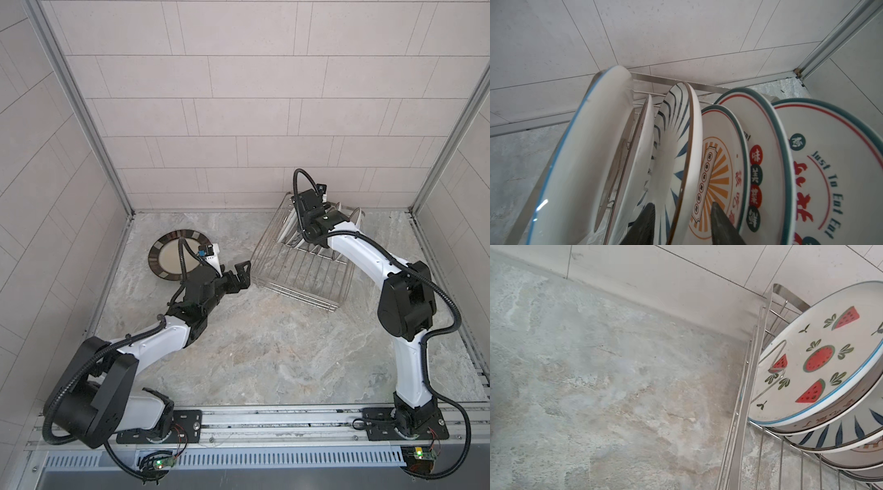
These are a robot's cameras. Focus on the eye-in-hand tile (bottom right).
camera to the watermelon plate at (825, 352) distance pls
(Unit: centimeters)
Approx. 32.2 cm

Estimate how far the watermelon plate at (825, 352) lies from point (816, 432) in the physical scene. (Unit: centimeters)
Approx. 8.7 cm

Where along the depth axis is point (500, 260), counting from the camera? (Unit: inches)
Approx. 16.0 in

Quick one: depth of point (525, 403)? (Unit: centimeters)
Approx. 28.7 cm

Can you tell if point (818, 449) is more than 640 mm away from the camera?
No

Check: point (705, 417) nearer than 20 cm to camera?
No

